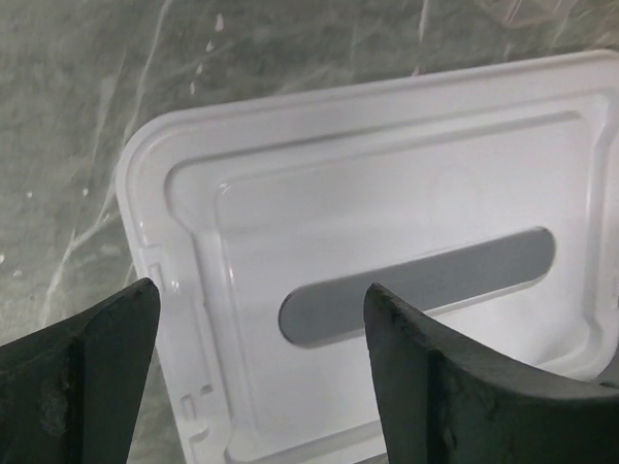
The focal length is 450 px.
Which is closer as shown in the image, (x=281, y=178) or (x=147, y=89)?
(x=147, y=89)

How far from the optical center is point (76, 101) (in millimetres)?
184

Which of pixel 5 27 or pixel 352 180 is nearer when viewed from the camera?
pixel 5 27

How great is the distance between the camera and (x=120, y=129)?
192 mm

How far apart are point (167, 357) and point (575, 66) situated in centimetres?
27.8

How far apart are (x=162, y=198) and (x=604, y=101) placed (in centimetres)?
26.1

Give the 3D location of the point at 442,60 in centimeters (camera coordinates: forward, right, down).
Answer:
(23.5, 6.8, -8.8)

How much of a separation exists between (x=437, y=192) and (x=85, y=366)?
209 mm

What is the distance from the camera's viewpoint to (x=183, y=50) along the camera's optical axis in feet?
0.633

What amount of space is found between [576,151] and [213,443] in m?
0.276

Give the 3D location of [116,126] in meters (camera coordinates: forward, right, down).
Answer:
(0.191, -0.086, -0.047)

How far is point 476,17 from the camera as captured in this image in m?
0.235

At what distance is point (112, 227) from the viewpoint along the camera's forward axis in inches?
7.93

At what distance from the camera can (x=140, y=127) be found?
0.195 meters

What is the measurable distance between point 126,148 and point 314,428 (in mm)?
192

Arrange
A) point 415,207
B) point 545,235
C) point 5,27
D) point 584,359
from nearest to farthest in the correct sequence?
1. point 5,27
2. point 415,207
3. point 545,235
4. point 584,359

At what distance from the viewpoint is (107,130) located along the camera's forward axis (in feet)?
0.625

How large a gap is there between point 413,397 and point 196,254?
147 millimetres

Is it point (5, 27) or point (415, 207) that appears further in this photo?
point (415, 207)

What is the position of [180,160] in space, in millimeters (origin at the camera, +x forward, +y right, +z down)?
(204, -60, -33)

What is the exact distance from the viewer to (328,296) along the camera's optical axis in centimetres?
24.8

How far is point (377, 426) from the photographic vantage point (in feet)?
0.930

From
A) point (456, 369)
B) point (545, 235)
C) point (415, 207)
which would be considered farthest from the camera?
point (545, 235)
